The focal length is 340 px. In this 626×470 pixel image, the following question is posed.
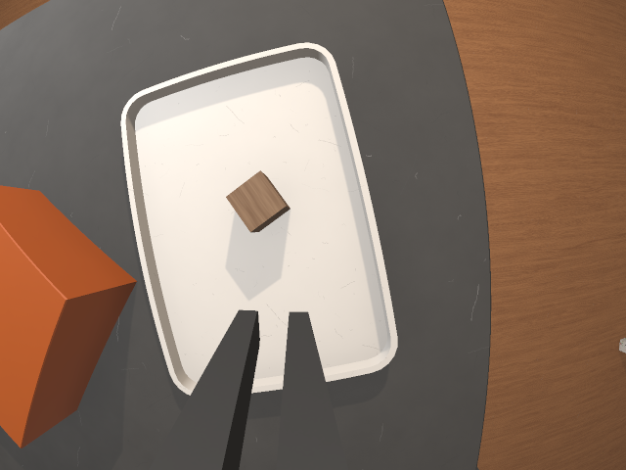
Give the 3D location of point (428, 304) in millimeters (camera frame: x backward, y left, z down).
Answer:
(-236, -84, 50)

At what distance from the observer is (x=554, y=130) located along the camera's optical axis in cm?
103.9

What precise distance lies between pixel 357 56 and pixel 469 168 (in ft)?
0.391

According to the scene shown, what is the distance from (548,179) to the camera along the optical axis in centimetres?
104.3

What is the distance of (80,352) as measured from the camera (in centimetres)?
20.6

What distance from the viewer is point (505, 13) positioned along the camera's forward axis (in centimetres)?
103.8

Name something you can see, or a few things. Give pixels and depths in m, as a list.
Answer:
- box (26, 306): 0.160 m
- cube (257, 203): 0.209 m
- tray (277, 263): 0.237 m

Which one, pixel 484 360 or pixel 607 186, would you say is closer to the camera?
pixel 484 360

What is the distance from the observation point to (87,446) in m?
0.248

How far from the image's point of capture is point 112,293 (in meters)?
0.212

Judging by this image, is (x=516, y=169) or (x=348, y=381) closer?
(x=348, y=381)

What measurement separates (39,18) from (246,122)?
0.313 metres

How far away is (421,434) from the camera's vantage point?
23.7cm

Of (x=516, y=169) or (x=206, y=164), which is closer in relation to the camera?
(x=206, y=164)

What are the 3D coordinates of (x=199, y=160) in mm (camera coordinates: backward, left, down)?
(-238, 83, -55)

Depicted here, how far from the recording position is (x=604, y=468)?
1035 millimetres

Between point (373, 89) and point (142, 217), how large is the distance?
196 mm

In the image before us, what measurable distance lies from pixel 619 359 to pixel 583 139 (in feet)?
3.219
